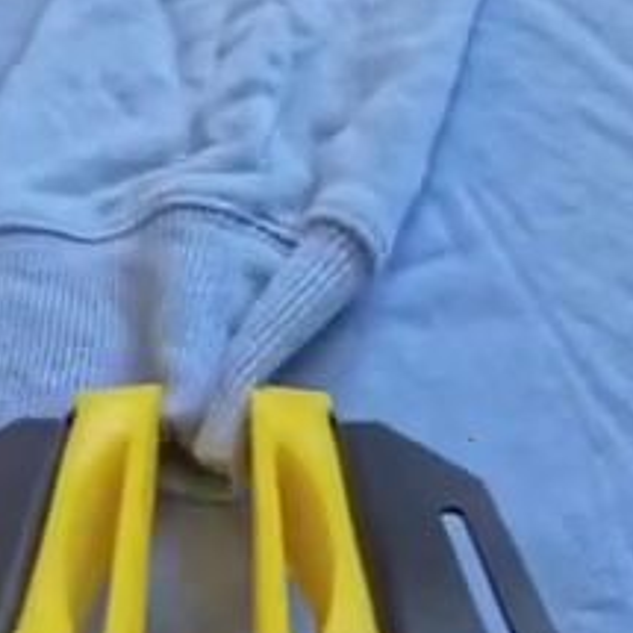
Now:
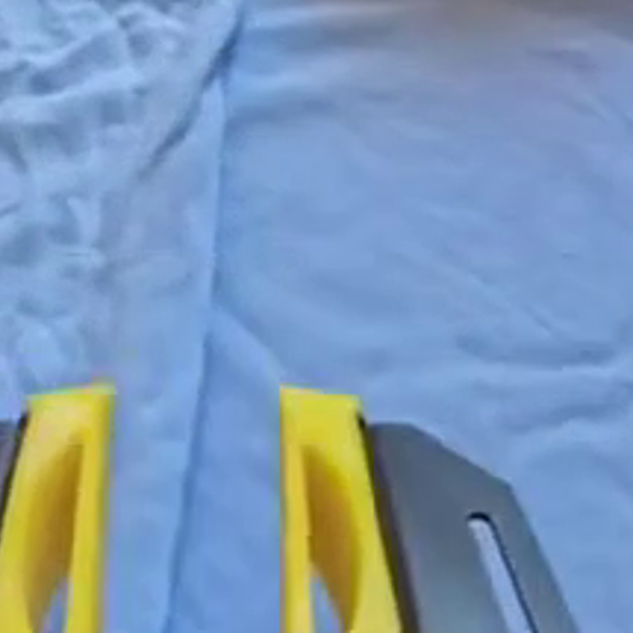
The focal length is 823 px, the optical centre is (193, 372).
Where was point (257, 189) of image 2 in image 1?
out of view
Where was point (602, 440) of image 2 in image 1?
out of view
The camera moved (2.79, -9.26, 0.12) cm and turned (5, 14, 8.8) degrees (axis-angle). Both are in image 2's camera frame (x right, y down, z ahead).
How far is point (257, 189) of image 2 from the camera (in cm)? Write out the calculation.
Same point in image 1: out of view, so can't triangulate
Estimated depth ≈ 30.5 cm
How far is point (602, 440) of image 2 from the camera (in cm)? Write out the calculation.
Same point in image 1: out of view, so can't triangulate
Estimated depth ≈ 22.8 cm
